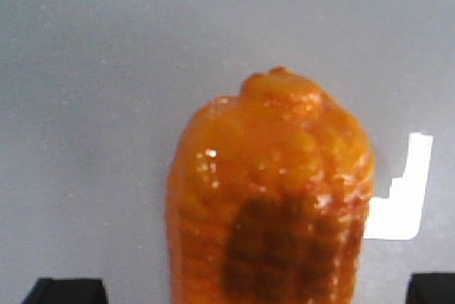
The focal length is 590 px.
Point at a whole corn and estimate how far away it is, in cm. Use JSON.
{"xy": [269, 178], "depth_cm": 10.8}
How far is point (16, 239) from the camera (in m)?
0.162
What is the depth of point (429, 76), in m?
0.146
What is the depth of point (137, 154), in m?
0.153
